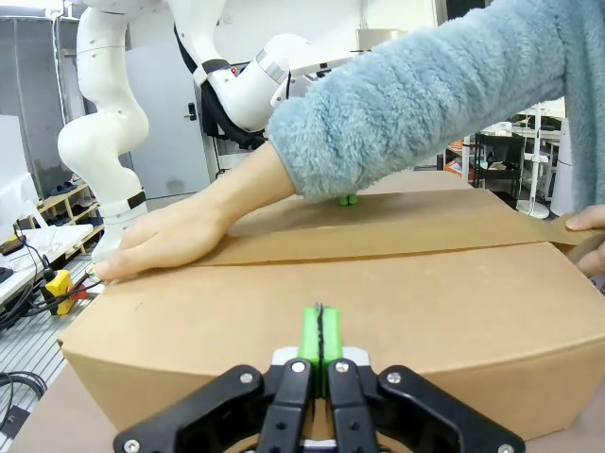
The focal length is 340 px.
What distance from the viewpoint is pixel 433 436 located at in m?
0.083

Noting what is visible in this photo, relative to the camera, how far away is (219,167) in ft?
14.052

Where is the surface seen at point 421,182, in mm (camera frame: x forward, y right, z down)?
(706, 260, -115)

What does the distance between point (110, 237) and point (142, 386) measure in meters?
0.631

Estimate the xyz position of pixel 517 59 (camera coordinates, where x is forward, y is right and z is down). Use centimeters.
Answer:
(22.9, 19.2, -15.7)

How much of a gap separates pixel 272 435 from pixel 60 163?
370.3 cm

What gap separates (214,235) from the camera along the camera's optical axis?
0.255m

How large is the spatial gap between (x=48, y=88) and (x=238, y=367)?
3700mm

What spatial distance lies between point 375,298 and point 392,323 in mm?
24

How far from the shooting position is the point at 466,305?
172mm

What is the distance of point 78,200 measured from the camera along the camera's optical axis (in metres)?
2.864

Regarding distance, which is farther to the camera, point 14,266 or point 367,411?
point 14,266

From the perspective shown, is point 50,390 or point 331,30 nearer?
point 50,390

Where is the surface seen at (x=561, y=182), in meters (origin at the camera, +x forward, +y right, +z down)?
(2.231, 2.190, -0.441)

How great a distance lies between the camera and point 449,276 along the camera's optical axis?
201 mm

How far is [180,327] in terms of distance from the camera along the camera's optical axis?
7.28 inches

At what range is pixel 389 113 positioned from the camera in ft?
0.811

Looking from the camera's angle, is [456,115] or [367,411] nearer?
[367,411]

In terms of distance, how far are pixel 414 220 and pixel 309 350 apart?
198mm

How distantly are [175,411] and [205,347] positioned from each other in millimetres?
85

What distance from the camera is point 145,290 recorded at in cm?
22.5

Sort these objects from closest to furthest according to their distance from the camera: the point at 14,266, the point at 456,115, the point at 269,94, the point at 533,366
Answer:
the point at 533,366, the point at 456,115, the point at 269,94, the point at 14,266

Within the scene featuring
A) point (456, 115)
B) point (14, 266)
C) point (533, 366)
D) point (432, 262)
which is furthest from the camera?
point (14, 266)
